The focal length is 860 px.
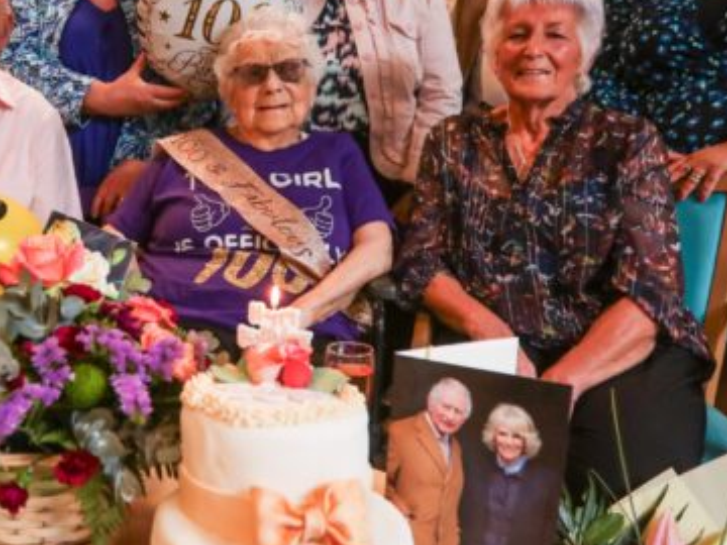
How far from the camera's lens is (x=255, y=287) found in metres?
1.93

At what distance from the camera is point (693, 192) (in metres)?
2.08

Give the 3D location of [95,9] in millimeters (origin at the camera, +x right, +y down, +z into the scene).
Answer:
(-702, -699, 2176)

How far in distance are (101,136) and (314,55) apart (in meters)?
0.61

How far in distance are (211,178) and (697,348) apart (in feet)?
3.46

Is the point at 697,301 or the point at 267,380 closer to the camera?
the point at 267,380

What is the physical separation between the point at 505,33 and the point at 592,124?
0.26 meters

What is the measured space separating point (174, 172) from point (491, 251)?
2.38 feet

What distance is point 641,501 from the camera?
4.40ft

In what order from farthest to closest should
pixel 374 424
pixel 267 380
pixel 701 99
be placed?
pixel 701 99
pixel 374 424
pixel 267 380

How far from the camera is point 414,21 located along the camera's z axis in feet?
7.59

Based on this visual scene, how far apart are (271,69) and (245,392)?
121 cm

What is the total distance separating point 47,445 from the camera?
99 cm

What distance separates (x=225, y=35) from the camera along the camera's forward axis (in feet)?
6.52

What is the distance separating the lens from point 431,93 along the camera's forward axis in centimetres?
236

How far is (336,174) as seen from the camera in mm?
2019

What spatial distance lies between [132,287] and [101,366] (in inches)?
6.9

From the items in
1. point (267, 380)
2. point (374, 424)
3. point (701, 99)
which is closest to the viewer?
point (267, 380)

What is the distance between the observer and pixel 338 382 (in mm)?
971

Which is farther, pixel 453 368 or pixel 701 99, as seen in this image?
pixel 701 99

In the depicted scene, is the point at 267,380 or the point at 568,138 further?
the point at 568,138

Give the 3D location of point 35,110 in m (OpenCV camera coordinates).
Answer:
(-0.77, -0.39, 1.93)

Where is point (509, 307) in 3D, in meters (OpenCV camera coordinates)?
(0.29, 0.07, 1.92)
